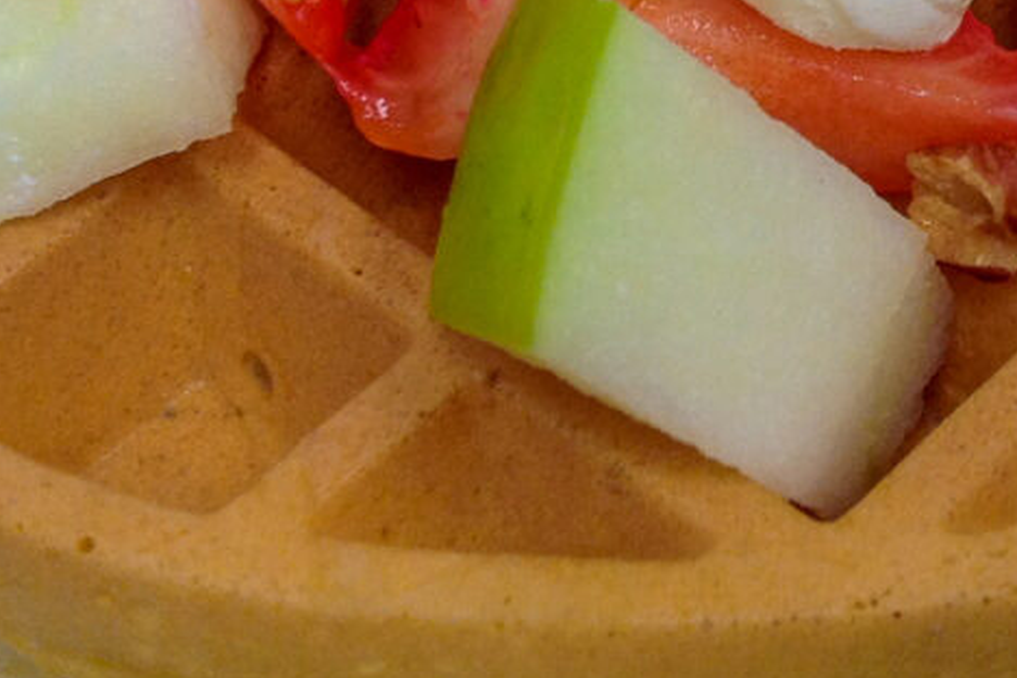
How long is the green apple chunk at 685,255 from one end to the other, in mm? approx. 32 millimeters
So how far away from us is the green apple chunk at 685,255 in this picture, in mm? approx. 241 millimeters
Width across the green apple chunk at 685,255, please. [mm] approx. 20 millimeters
